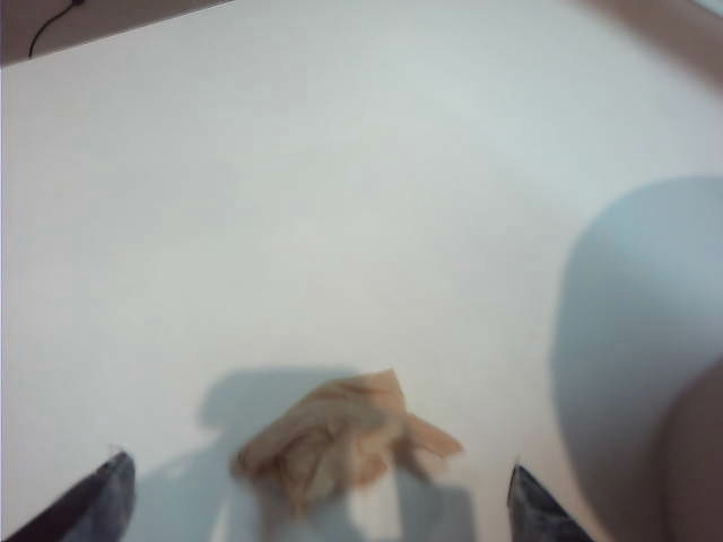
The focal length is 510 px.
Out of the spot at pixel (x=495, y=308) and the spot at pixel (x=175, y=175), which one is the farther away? the spot at pixel (x=175, y=175)
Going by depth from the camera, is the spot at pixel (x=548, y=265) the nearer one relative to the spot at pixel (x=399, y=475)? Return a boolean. false
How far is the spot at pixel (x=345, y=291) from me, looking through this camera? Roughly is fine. ~32 centimeters
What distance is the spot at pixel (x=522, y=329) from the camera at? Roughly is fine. ~31 centimeters
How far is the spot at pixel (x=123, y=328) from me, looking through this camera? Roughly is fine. ~30 centimeters
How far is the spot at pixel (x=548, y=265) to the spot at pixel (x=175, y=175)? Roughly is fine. ~26 centimeters
